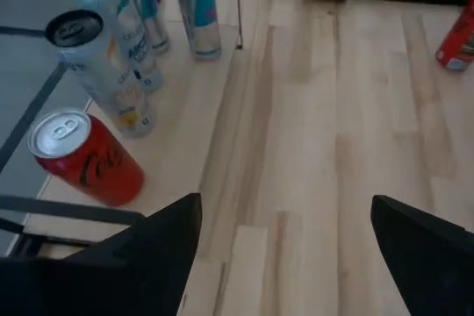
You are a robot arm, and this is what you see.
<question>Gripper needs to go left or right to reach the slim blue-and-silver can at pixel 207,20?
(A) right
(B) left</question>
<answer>B</answer>
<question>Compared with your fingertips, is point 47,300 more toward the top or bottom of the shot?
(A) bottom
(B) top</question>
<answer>A</answer>
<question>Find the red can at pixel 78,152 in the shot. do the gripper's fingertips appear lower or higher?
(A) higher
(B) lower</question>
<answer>B</answer>
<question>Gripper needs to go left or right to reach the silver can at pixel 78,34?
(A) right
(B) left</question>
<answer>B</answer>
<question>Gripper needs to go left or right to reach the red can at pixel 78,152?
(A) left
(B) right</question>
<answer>A</answer>
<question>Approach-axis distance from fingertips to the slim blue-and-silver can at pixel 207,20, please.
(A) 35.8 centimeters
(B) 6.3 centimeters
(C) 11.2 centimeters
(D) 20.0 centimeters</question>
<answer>A</answer>
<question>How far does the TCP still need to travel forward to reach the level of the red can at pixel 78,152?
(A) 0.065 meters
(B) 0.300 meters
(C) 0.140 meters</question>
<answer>C</answer>
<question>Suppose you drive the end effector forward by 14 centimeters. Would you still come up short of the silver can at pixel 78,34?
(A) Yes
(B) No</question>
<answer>A</answer>
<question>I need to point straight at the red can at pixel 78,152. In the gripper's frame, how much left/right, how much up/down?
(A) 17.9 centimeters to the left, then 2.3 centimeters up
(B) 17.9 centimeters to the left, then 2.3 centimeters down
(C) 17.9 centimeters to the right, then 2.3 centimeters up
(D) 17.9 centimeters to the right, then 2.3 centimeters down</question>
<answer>B</answer>
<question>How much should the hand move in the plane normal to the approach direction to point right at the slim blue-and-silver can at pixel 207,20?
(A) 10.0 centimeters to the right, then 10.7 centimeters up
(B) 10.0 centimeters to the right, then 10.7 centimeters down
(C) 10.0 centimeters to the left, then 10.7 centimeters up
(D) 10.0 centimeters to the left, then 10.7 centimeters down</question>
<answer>C</answer>
